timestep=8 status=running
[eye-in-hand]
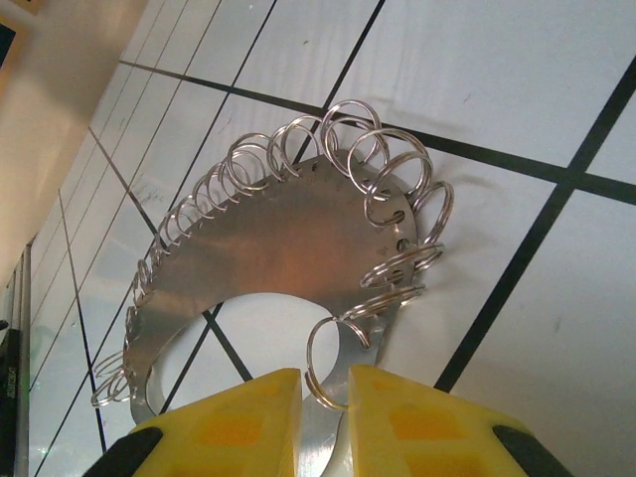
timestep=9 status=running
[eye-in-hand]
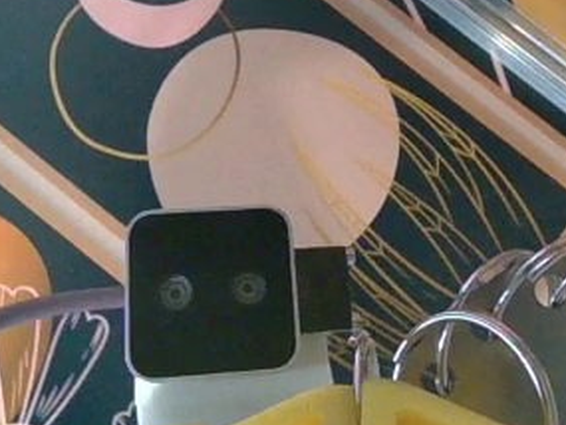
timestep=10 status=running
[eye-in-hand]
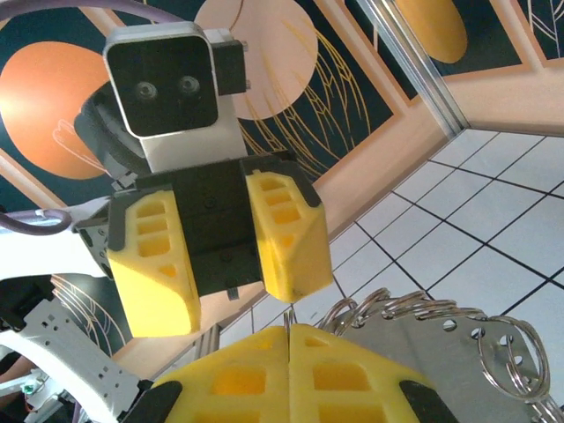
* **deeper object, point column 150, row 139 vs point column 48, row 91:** point column 48, row 91
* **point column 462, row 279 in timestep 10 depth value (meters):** 0.439
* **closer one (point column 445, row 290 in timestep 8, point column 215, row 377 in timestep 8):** point column 445, row 290 in timestep 8
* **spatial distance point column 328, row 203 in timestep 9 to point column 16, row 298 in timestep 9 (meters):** 0.304
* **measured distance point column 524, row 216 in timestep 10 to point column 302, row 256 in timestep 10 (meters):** 0.445
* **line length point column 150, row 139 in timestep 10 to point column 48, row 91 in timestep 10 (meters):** 0.666
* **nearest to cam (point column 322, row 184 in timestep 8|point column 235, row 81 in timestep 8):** point column 322, row 184 in timestep 8
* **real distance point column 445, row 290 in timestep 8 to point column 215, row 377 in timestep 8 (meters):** 0.100
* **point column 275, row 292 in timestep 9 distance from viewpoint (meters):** 0.198
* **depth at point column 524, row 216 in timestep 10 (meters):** 0.443
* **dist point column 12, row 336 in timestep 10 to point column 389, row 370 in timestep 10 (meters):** 0.492
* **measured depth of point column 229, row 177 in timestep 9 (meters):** 0.779
